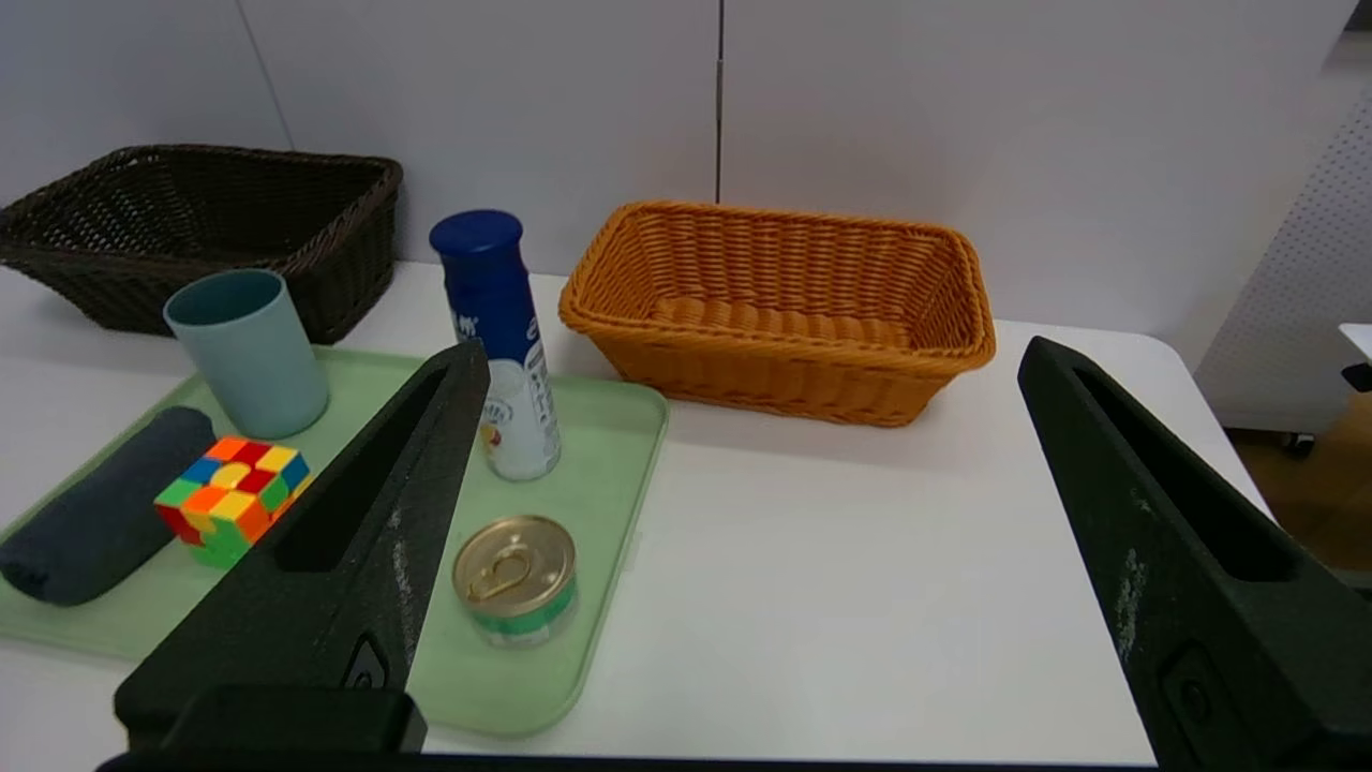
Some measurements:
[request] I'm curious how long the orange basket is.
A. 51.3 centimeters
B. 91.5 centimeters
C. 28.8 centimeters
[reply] C
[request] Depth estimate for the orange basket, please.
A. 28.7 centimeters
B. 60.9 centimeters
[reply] B
